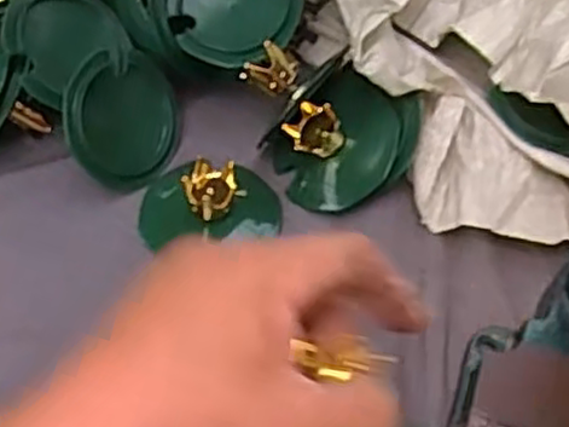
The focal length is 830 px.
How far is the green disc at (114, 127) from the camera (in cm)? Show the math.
Edges: (132, 48), (131, 190)
Real size ≈ 7.9 cm
Size in pixels = √((132 - 131)² + (190 - 48)²) = 142 px
Depth = focal length · real size / size in pixels = 830 · 7.9 / 142 = 46.2 cm
